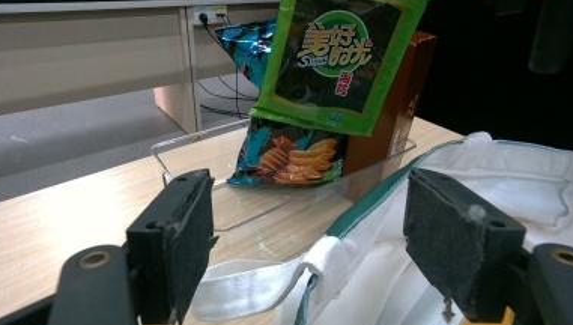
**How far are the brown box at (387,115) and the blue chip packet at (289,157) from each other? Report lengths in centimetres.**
11.2 centimetres

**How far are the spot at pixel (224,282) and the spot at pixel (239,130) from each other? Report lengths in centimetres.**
33.1 centimetres

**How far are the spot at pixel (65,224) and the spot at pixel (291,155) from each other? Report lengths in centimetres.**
25.1 centimetres

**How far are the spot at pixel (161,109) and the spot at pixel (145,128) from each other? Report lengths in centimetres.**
25.1 centimetres

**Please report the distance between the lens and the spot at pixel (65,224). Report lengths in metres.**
0.341 metres

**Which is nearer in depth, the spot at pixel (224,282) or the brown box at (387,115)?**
the spot at pixel (224,282)

